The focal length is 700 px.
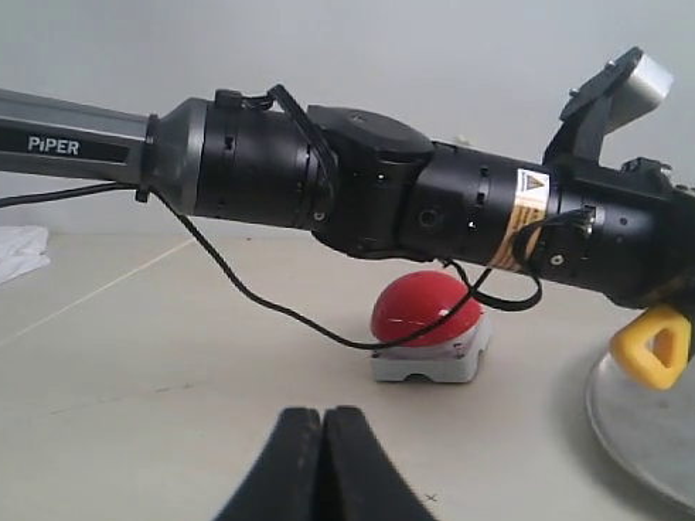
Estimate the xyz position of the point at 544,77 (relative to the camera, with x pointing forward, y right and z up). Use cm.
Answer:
(66.8, 18.4, 17.2)

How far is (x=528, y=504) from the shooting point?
0.422 metres

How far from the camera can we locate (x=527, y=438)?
1.564ft

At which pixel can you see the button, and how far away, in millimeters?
[429,307], 537 millimeters

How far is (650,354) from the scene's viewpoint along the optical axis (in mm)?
365

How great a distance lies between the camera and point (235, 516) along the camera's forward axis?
8.1 cm

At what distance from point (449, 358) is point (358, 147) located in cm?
25.4

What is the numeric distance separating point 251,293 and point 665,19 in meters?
0.473

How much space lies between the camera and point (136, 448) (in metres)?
0.578

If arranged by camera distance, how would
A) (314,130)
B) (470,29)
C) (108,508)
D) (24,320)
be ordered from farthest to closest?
(24,320)
(470,29)
(108,508)
(314,130)

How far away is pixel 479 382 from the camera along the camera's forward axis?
0.549 meters

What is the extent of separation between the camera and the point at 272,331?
72.2 centimetres

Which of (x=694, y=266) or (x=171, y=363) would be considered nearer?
(x=694, y=266)

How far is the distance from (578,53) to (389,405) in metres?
0.360

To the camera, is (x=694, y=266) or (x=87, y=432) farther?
(x=87, y=432)

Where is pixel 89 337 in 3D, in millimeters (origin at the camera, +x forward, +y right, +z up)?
(828, -309, -93)

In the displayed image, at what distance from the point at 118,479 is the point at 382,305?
0.250 metres

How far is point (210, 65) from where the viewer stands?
0.856 metres
